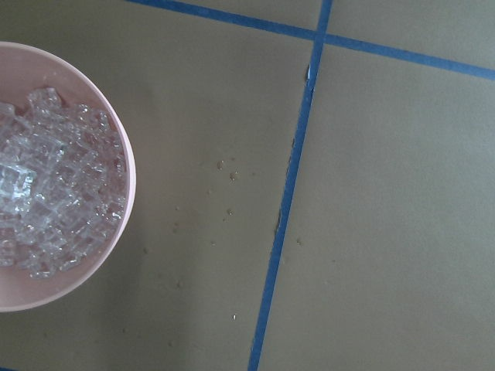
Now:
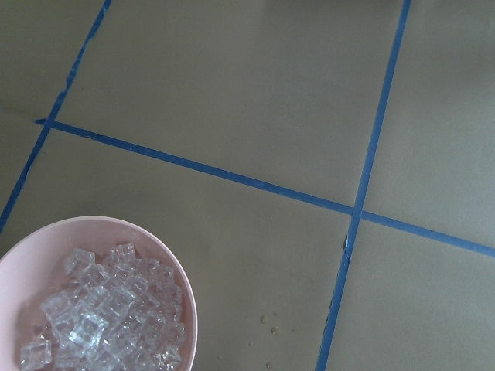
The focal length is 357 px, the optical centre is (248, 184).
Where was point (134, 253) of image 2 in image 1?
[58, 101]
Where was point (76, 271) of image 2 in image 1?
out of view
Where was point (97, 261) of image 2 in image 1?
[17, 114]
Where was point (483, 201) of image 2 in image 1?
[466, 12]
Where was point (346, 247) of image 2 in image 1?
[308, 79]
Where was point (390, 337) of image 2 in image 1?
[359, 171]
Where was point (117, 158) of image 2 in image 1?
out of view
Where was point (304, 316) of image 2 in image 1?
[264, 158]
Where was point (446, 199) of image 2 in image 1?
[424, 13]
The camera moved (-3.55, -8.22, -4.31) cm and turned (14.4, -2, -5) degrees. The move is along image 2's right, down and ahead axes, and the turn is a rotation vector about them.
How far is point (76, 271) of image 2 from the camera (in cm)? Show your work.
In image 1: out of view, so can't triangulate
Estimated depth: about 37.5 cm
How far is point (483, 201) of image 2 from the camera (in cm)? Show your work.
In image 1: (466, 12)
Lens distortion: small
Without the rotation = (466, 12) rotated by (-14.4, 2, 5) degrees = (476, 128)
Shift in y = 128 - 201 = -73 px
Pixels from centre = 128 - 184 = -56 px
Depth = (focal length * move down - pixels from centre * move ahead) / shift = (357 * (-8.22) - (-56) * (-4.31)) / (-73) = (-2934.54 - 241.36) / (-73) = -3175.9 / (-73) = 43.5 cm
